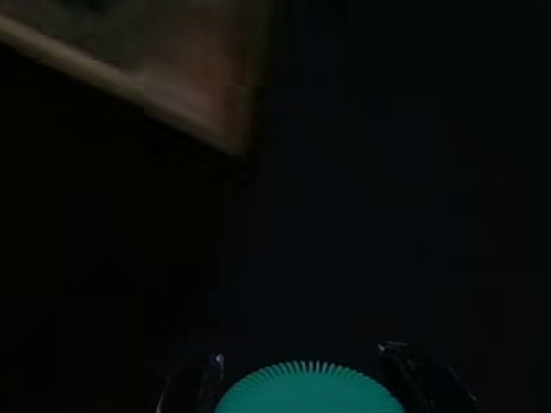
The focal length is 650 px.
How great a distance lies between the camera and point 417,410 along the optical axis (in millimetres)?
86

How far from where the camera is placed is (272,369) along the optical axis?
0.087 meters

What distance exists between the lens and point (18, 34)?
693mm

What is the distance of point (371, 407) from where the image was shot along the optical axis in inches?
3.15

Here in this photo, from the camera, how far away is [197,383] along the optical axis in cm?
9.2
